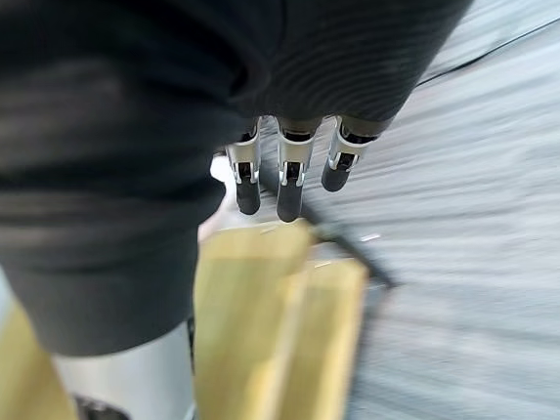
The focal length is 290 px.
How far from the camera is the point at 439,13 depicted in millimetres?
54

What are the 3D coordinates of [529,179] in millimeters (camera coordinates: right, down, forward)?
(426, -52, 523)

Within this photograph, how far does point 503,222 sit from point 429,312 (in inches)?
7.81

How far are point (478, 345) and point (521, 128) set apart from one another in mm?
402

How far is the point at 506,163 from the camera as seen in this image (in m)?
0.557

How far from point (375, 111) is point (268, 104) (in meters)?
0.033

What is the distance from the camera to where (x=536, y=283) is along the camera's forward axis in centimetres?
45.3

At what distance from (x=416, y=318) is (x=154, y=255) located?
0.582 metres

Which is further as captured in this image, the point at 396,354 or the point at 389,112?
the point at 396,354

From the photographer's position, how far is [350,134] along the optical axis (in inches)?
4.74

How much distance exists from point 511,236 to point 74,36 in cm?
62.2

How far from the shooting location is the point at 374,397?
51.7cm

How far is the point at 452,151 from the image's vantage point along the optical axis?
63.1 centimetres

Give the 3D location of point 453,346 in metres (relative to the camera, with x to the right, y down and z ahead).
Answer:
(0.282, 0.222, 0.480)

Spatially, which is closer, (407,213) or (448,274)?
(448,274)

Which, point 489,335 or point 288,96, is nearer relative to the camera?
point 288,96

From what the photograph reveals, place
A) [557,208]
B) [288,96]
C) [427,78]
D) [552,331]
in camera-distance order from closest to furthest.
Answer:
[288,96], [552,331], [557,208], [427,78]

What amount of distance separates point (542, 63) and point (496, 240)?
1.241 feet

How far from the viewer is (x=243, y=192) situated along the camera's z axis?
0.160 metres

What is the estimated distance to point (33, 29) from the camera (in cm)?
3.2

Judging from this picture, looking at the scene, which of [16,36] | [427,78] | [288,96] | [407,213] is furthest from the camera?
[427,78]

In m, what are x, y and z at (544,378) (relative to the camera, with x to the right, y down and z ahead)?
(0.361, 0.230, 0.398)

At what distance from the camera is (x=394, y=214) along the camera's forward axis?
25.64 inches
